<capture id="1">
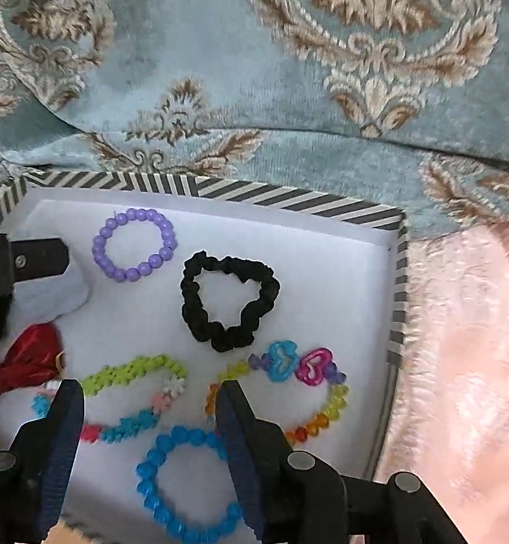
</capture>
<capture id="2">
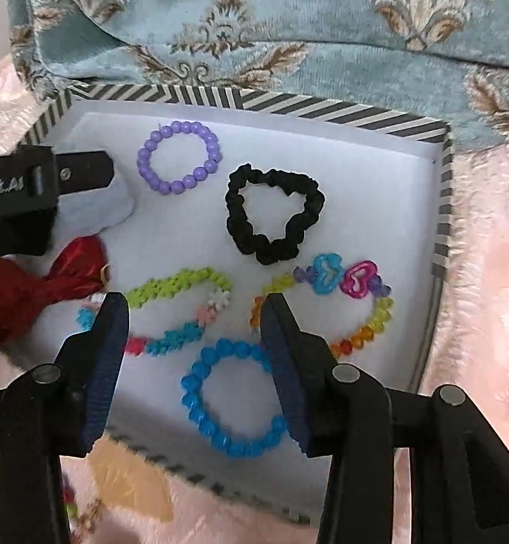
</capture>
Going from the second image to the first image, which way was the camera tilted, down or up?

up

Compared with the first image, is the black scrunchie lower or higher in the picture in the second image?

higher

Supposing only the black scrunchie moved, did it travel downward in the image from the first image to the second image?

no

